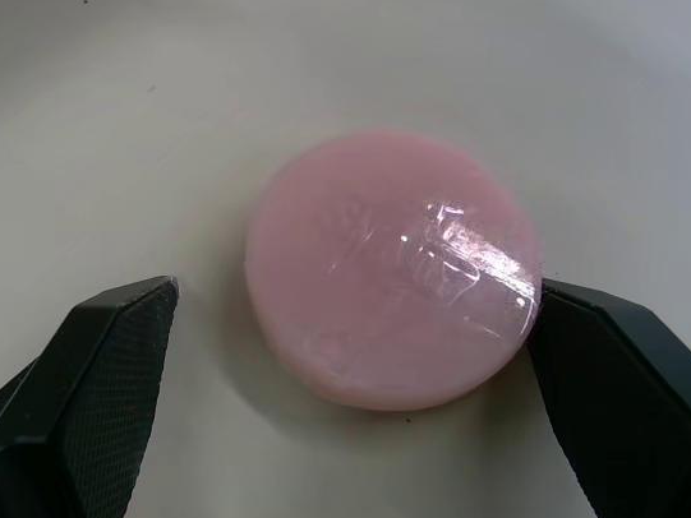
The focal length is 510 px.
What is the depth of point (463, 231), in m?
0.085
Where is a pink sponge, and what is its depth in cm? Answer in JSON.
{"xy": [395, 269], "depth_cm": 8.2}
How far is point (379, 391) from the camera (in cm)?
8.2
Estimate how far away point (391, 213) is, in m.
0.085
